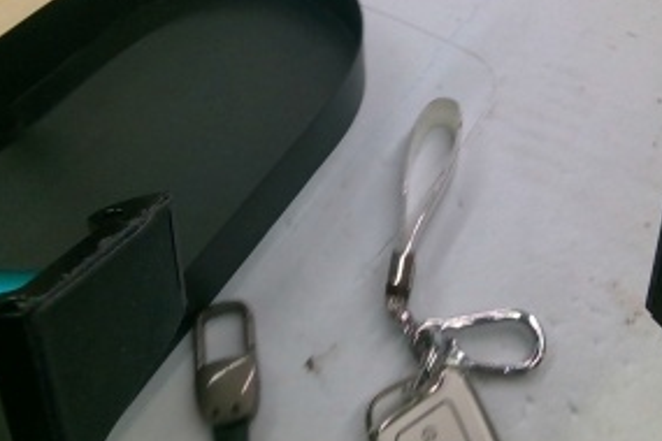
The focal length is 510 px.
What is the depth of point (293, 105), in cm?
23.8
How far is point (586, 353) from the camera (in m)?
0.174
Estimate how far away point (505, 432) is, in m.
0.162
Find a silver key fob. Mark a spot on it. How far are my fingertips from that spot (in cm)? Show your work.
Where the fingertips would meet: pixel (407, 221), depth: about 11.4 cm
Silver key fob: pixel (435, 432), depth: about 14.9 cm
Forward = object depth - fingertip depth = 14.9 - 11.4 = 3.5 cm
Right of the fingertips: about 1.1 cm
Down from the fingertips: about 6.5 cm
Straight-line distance = sqrt(forward^2 + right^2 + down^2) = sqrt(3.5^2 + 1.1^2 + 6.5^2) = 7.5 cm
